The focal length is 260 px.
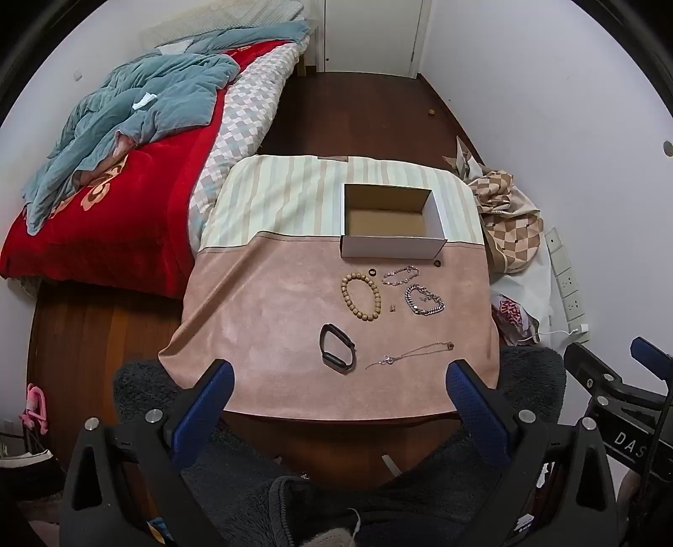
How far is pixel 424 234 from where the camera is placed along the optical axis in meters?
0.49

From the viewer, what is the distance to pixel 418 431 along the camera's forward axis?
0.74m

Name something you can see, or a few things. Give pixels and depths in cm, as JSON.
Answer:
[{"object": "pink cloth", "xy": [269, 320], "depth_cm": 41.0}, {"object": "open cardboard box", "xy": [393, 248], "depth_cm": 43.3}]

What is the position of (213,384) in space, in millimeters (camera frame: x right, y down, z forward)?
(-52, 41, 93)

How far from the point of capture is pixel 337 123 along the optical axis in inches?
53.21

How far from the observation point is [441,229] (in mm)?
415

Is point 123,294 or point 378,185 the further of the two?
point 123,294

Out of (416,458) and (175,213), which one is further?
(416,458)

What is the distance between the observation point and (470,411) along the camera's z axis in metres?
0.09

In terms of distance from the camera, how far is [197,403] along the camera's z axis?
0.08m

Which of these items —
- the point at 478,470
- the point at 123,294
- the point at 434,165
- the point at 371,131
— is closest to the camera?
the point at 478,470

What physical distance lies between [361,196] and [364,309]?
0.22 meters

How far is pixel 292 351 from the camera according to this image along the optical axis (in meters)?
0.39

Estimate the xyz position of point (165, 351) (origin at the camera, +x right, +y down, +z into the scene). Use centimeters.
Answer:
(-30.1, 11.5, 36.4)

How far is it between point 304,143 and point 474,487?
4.961ft

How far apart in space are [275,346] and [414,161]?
4.058ft

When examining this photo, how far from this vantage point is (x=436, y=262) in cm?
46.5

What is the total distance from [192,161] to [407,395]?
2.184 ft
